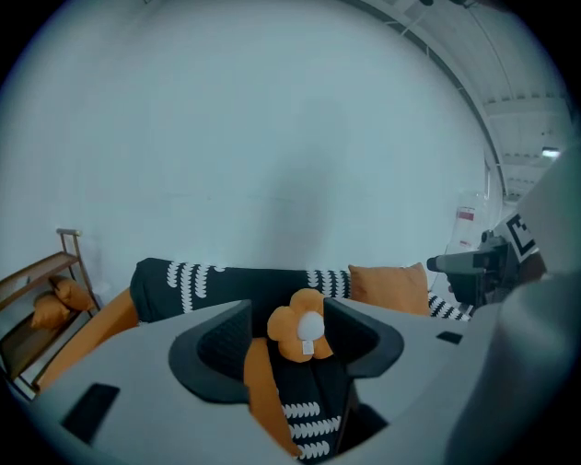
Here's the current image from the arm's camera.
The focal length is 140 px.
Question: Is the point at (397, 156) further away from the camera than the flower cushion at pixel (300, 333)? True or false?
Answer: True

